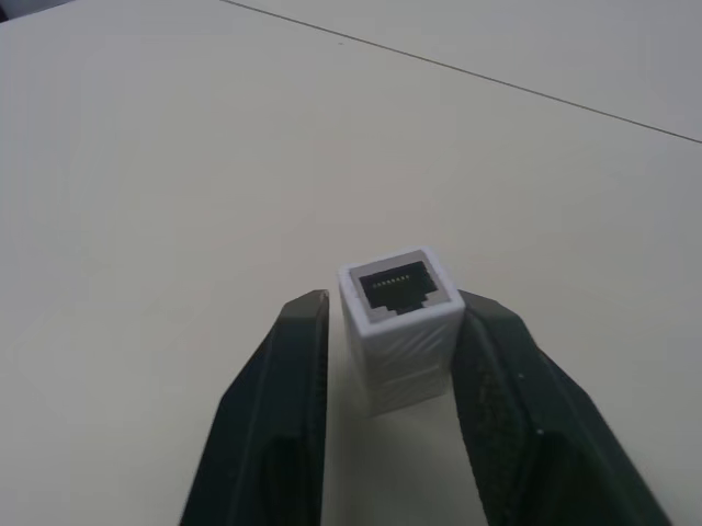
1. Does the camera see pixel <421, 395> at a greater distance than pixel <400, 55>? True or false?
false
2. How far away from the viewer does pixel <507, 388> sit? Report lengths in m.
0.065 metres
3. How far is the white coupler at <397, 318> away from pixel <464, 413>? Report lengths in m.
0.023 metres
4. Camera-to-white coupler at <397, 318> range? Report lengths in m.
0.082 metres
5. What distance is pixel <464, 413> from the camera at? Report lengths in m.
0.083 metres
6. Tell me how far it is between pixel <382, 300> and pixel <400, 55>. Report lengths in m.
0.201 metres
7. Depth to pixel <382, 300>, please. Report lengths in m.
0.085 metres
